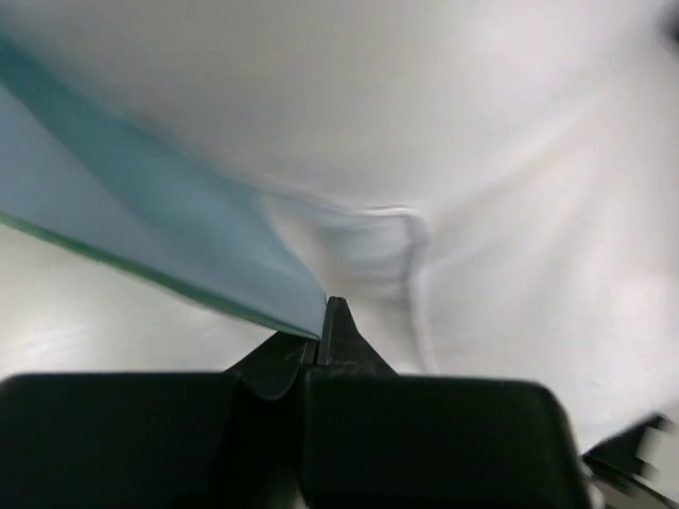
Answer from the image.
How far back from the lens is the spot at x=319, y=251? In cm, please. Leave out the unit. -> 22.6
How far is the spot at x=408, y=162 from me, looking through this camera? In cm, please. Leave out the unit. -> 23.2
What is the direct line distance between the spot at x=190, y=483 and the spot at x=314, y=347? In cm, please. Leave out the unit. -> 6.6
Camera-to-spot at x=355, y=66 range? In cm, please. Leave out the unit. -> 21.6
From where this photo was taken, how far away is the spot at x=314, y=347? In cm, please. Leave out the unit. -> 9.6
